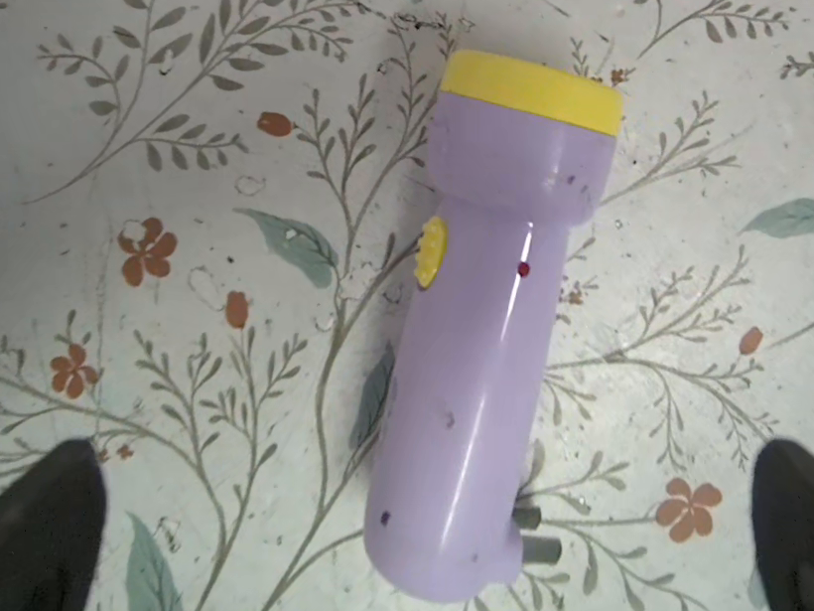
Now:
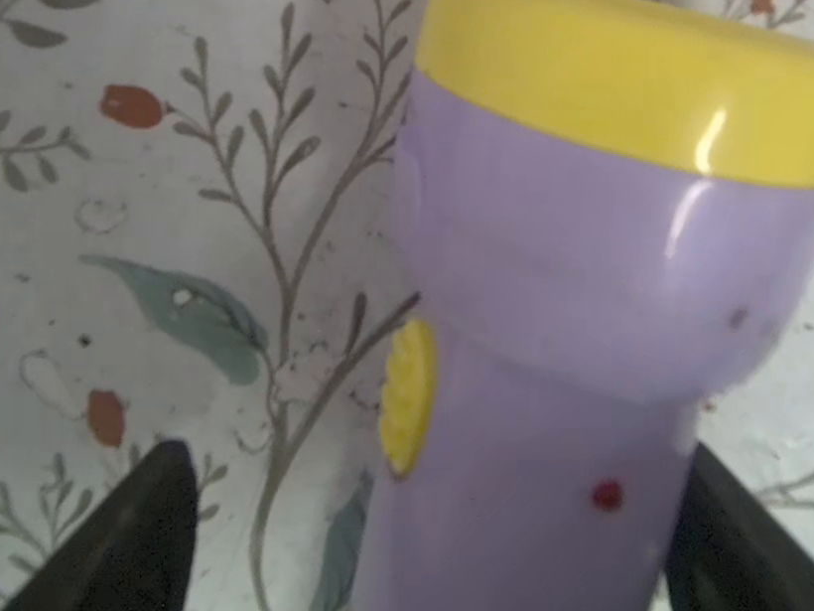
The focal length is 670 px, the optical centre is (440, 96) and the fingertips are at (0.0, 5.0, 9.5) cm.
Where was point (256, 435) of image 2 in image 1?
[326, 320]
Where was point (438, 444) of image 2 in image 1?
[449, 263]
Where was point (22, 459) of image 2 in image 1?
[180, 337]
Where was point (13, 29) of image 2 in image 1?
[214, 80]
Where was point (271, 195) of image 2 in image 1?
[346, 176]
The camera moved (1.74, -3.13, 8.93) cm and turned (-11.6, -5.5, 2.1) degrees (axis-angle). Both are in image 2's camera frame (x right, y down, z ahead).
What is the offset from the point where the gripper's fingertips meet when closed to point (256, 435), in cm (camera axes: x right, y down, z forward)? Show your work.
Same point in image 1: (326, 320)
Lens distortion: small
Without the rotation = (326, 320) rotated by (11.6, 5.5, -2.1) degrees = (401, 178)
Disparity in y = 178 − 435 = -257 px
Pixels from centre = 178 − 96 = 82 px
Depth = (focal length × move down − pixels from centre × move ahead) ÷ disparity = (670 × (-3.13) − 82 × 8.93) ÷ (-257) = (-2097.1 − 732.26) ÷ (-257) = -2829.36 ÷ (-257) = 11.0 cm
Right of the camera ≈ -3.0 cm
Down from the camera ≈ 5.2 cm
From the fingertips = (right, down, depth) − fingertips = (-3.0, 5.2, 11.0) − (0.0, 5.0, 9.5) = (-3.0, 0.2, 1.5) cm
Between the fingers? maybe
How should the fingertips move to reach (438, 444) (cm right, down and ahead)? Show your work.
Same point in image 1: (449, 263)
Lens distortion: small
Without the rotation = (449, 263) rotated by (11.6, 5.5, -2.1) degrees = (516, 123)
Disparity in y = 123 − 444 = -321 px
Pixels from centre = 123 − 96 = 27 px
Depth = (focal length × move down − pixels from centre × move ahead) ÷ disparity = (670 × (-3.13) − 27 × 8.93) ÷ (-321) = (-2097.1 − 241.11) ÷ (-321) = -2338.21 ÷ (-321) = 7.3 cm
Right of the camera ≈ 0.0 cm
Down from the camera ≈ 3.6 cm
From the fingertips = (right, down, depth) − fingertips = (0.0, 3.6, 7.3) − (0.0, 5.0, 9.5) = (0.0, -1.4, -2.2) cm
Between the fingers? no
